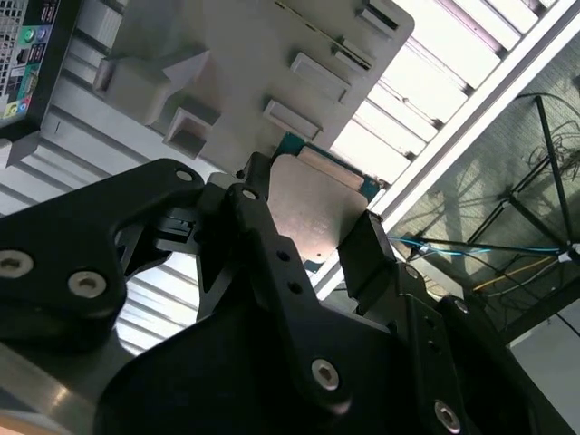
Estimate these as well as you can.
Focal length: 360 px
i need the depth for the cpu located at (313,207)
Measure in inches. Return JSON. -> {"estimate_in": 5.7}
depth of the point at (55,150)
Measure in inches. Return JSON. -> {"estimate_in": 14.5}
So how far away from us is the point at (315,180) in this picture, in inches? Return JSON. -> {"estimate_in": 5.5}
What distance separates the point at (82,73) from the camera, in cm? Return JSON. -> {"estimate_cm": 33.1}
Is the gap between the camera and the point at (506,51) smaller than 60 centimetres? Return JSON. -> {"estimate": true}
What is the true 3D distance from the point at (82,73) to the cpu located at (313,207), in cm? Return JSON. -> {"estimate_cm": 30.3}
